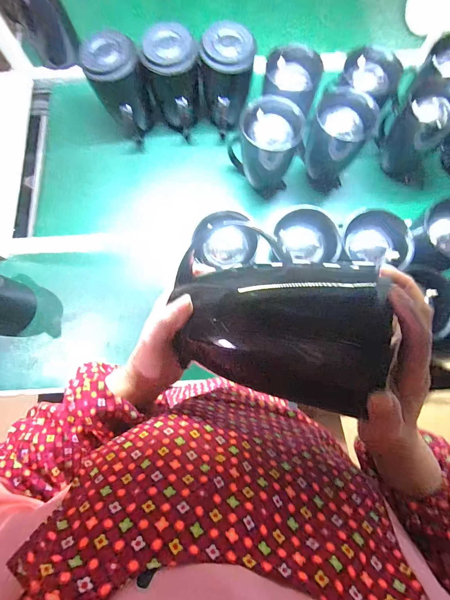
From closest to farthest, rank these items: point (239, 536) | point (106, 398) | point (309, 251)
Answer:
point (239, 536) → point (106, 398) → point (309, 251)

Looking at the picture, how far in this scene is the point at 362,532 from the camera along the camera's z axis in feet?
0.699

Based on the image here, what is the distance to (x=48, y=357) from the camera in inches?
25.62

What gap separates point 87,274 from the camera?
0.717 m

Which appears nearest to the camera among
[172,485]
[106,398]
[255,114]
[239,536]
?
[239,536]

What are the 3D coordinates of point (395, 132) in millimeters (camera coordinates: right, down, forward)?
(416, -408, 723)

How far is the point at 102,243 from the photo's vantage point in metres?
0.745

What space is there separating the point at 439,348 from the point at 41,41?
3.846 feet

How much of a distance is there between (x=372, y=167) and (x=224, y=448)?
795mm

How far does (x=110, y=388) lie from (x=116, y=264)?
1.651 feet

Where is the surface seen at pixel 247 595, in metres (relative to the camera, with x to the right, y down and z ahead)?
(0.012, 0.156, 0.157)

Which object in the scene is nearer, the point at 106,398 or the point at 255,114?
the point at 106,398

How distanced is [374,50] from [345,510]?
834 millimetres

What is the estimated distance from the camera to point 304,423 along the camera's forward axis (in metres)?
0.334

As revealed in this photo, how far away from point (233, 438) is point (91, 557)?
12.8 centimetres

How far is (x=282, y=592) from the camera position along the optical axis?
16.4cm

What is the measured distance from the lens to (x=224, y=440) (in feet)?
0.853

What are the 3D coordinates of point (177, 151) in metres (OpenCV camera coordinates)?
(-0.121, -0.377, 0.753)

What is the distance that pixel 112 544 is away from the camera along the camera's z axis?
17.8 centimetres

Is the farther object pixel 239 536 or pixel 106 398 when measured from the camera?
pixel 106 398

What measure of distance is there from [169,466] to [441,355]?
0.516 meters

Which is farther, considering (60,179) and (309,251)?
(60,179)

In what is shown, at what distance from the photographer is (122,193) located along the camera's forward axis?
750 mm
